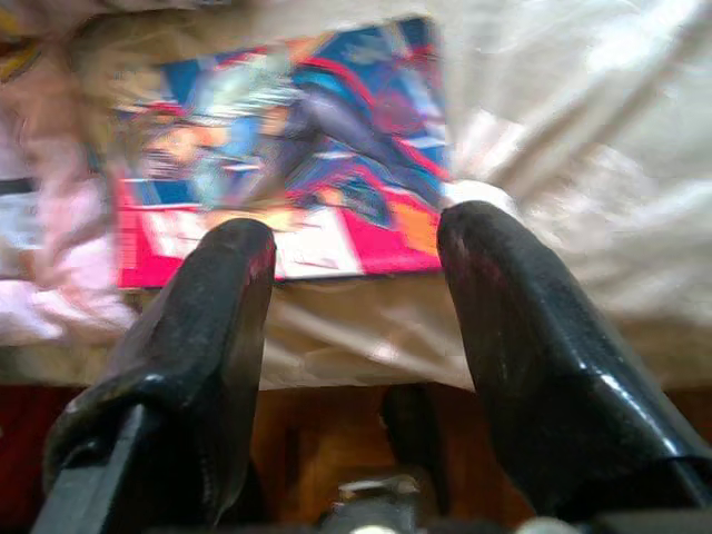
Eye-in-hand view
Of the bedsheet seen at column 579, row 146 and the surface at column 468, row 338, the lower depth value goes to the surface at column 468, row 338.
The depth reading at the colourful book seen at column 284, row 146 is 27.6 centimetres.
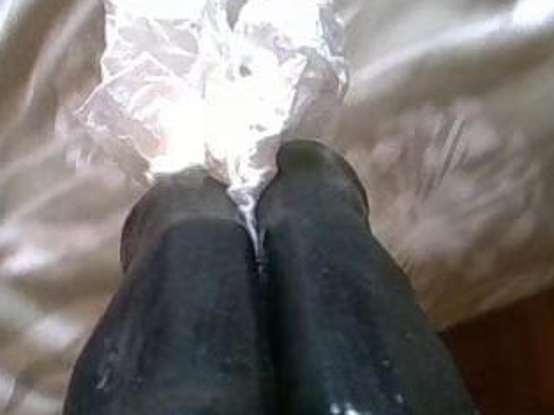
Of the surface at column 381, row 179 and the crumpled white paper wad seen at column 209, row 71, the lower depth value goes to the crumpled white paper wad seen at column 209, row 71.
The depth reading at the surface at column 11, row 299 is 26.5 centimetres.
